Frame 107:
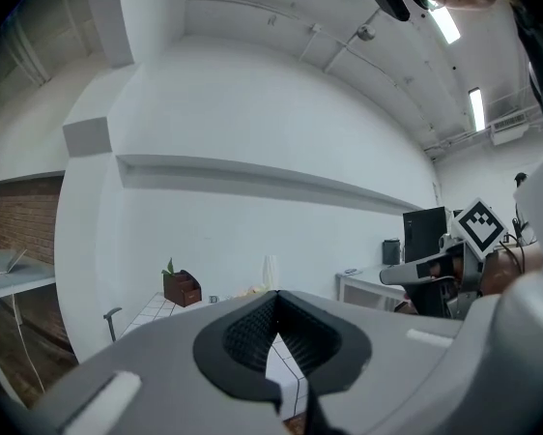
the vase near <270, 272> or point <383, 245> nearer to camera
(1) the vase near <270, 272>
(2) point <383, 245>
(1) the vase near <270, 272>

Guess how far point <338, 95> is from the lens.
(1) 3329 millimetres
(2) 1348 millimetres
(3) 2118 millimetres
(2) 1348 millimetres

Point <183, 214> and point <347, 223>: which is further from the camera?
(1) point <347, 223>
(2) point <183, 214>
(1) point <347, 223>

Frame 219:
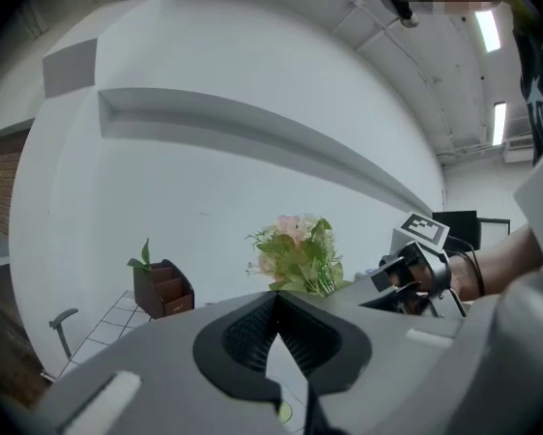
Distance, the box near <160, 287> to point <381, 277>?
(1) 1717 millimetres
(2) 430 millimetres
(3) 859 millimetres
(2) 430 millimetres

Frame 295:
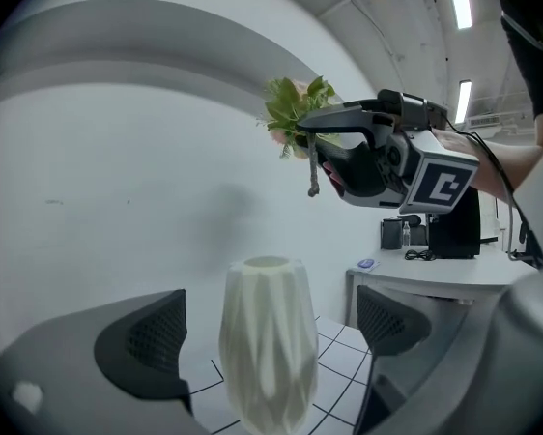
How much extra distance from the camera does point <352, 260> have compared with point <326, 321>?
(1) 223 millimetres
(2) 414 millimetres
(2) 414 millimetres

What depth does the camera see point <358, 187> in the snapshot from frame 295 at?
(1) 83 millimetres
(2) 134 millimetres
(2) 134 millimetres

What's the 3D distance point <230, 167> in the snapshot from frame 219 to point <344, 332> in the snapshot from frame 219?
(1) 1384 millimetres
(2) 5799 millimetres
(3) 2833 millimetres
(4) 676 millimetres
(4) 676 millimetres

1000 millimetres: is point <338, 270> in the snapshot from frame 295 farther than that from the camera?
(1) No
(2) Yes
(1) No

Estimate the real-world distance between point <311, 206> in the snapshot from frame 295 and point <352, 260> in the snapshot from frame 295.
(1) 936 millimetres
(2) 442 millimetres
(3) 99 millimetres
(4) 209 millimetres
(2) 442 millimetres

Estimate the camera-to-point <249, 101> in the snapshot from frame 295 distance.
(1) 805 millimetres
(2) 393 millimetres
(2) 393 millimetres

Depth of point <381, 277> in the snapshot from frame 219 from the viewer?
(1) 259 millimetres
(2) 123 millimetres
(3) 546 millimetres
(2) 123 millimetres

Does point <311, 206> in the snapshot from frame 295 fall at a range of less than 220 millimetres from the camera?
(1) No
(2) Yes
(1) No

